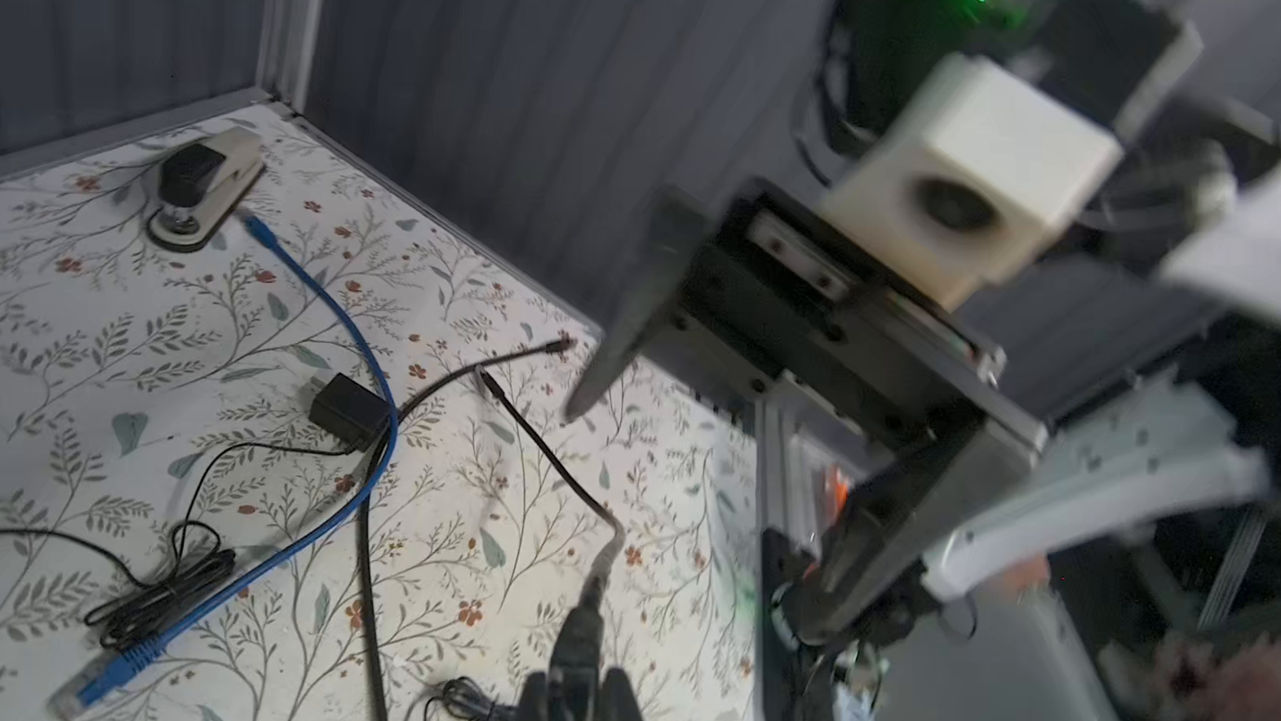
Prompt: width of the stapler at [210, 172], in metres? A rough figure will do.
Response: About 0.07 m.

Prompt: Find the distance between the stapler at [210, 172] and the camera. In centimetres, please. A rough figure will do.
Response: I'd say 45 cm.

